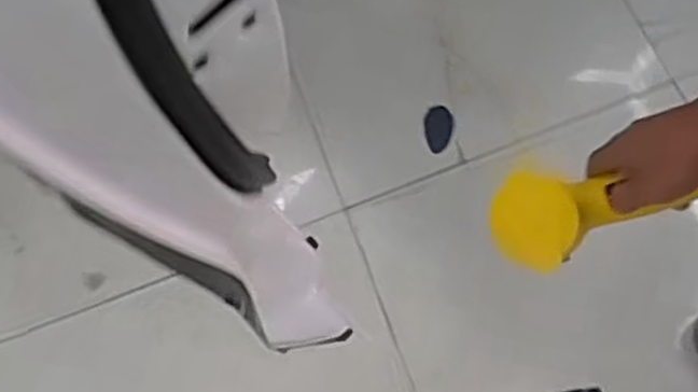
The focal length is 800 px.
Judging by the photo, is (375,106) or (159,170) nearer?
(159,170)

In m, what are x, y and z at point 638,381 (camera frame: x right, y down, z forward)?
(0.441, 0.283, 1.206)

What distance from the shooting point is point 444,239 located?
4.287ft

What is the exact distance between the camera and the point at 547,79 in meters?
1.366

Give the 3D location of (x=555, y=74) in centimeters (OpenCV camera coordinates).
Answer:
(36.3, -21.2, 136.7)

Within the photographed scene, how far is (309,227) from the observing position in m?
1.283

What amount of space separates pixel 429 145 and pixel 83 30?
103.5 cm

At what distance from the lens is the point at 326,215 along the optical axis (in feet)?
4.231

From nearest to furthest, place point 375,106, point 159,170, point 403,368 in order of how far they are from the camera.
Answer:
point 159,170 → point 403,368 → point 375,106

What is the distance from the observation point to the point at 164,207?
1.457 feet

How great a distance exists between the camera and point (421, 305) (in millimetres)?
1280

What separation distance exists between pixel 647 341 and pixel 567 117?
388 mm

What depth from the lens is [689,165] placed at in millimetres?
539

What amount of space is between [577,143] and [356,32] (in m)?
0.439

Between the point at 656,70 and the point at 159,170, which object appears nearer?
the point at 159,170

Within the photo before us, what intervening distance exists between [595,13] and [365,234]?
579 millimetres

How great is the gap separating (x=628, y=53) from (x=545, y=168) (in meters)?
0.269

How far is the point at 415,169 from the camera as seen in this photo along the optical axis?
131.9 centimetres

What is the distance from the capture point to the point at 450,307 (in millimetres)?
1279

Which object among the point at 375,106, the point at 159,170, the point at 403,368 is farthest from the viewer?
the point at 375,106

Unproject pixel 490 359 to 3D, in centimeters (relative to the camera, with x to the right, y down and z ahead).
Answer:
(22.1, 25.2, 124.8)

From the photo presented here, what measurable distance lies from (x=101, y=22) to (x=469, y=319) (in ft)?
3.358
